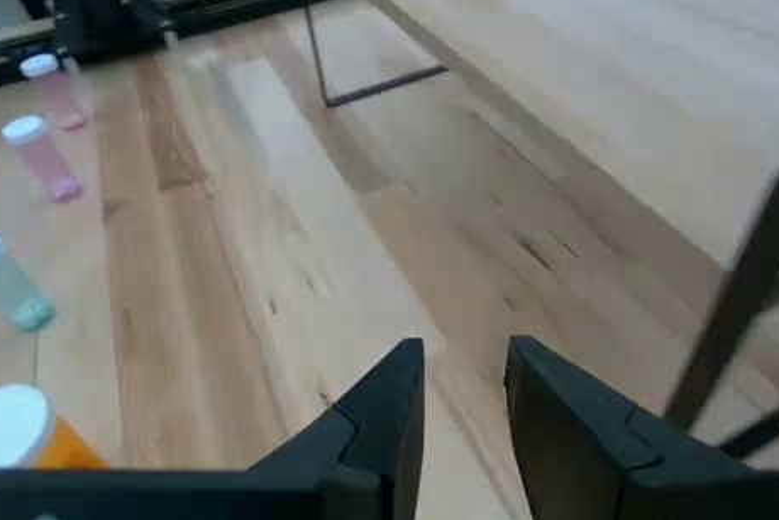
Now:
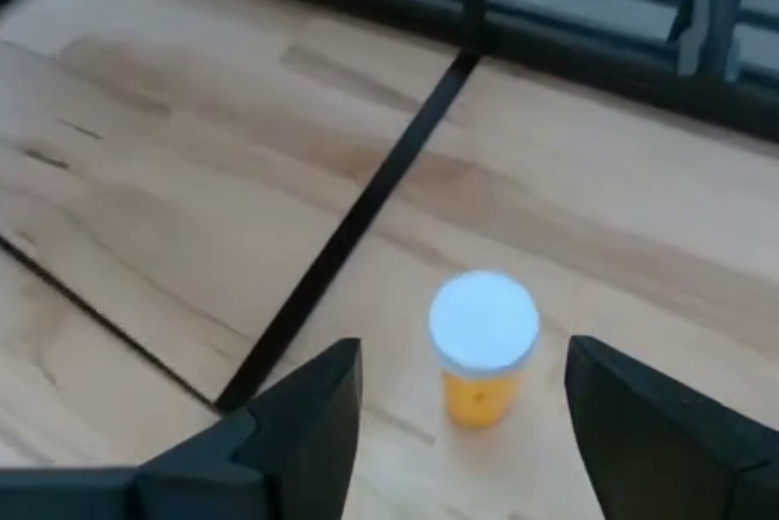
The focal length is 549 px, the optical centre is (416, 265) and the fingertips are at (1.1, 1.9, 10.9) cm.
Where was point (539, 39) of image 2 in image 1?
out of view
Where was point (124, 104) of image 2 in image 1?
[600, 239]
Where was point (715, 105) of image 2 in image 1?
out of view
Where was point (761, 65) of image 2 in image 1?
out of view
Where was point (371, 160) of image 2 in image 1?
out of view
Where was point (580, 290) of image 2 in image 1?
out of view
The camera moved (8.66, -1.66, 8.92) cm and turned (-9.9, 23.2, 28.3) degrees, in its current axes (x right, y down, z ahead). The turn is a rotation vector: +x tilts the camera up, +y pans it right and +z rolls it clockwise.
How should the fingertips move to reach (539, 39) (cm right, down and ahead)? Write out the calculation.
Same point in image 1: out of view, so can't triangulate
Depth by eye ≈ 25.2 cm
Right of the camera = (x - centre x) × depth / focal length = (539 - 416) × 25.2 / 549 = 5.6 cm
Down from the camera = (y - centre y) × depth / focal length = (39 - 265) × 25.2 / 549 = -10.4 cm
Offset = (right, down, depth) - fingertips = (5.6, -10.4, 25.2) - (1.1, 1.9, 10.9) = (4.5, -12.3, 14.3) cm
Between the fingers? no
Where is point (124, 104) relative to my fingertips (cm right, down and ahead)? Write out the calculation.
Same point in image 1: (600, 239)
Lens distortion: small
Corrected for the turn = (600, 239) rotated by (9.9, -23.2, -28.3) degrees = (324, 118)
Disparity in x = 324 - 124 = 200 px
Pixels from centre = 324 - 416 = -92 px
Depth = (focal length × move right - pixels from centre × move ahead) / disparity = (549 × 8.66 - (-92) × 8.92) / 200 = (4754.34 - (-820.64)) / 200 = 5574.98 / 200 = 27.9 cm
Right of the camera ≈ -15.0 cm
Down from the camera ≈ -8.3 cm
Offset = (right, down, depth) - fingertips = (-15.0, -8.3, 27.9) - (1.1, 1.9, 10.9) = (-16.1, -10.2, 17.0) cm
Between the fingers? no
